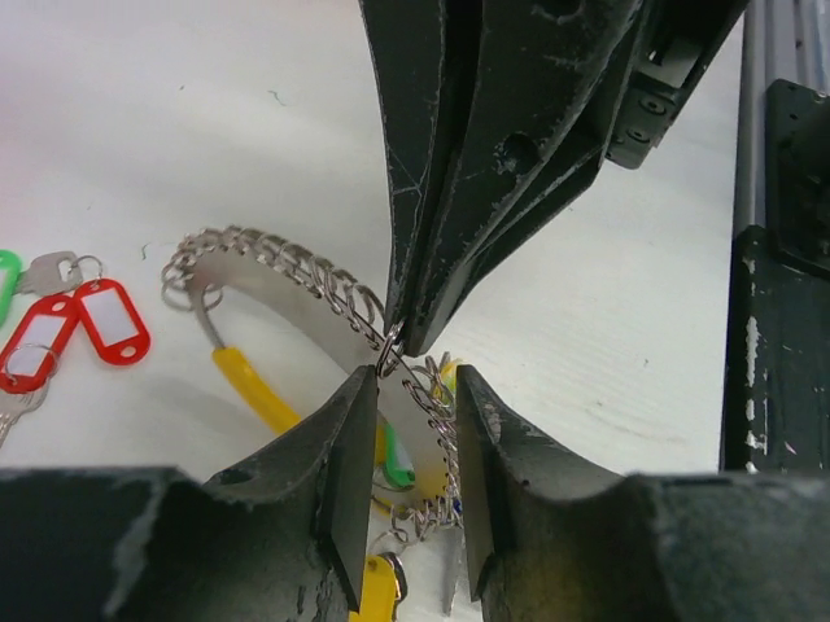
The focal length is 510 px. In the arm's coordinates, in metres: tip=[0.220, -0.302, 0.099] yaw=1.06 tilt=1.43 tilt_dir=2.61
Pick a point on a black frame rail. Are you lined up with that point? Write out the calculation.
Black frame rail: pixel (777, 259)
Going straight down, the gripper lands at: (409, 396)
Error right in the image ≈ 0.240 m
Error up in the image ≈ 0.130 m
Image right, in the arm's axes = (cos(yaw), sin(yaw)) = (cos(1.06), sin(1.06)) = (0.489, 0.872)
Image up, in the arm's axes = (-sin(yaw), cos(yaw)) = (-0.872, 0.489)
Move = error right × image right + error up × image up = 0.240 × (0.489, 0.872) + 0.130 × (-0.872, 0.489) = (0.004, 0.273) m
New position = tip + move = (0.220, -0.302) + (0.004, 0.273) = (0.224, -0.029) m
Distance to move = √(0.004² + 0.273²) = 0.273 m
Lined up (within 0.02 m)? 0.273 ≥ 0.02, so no
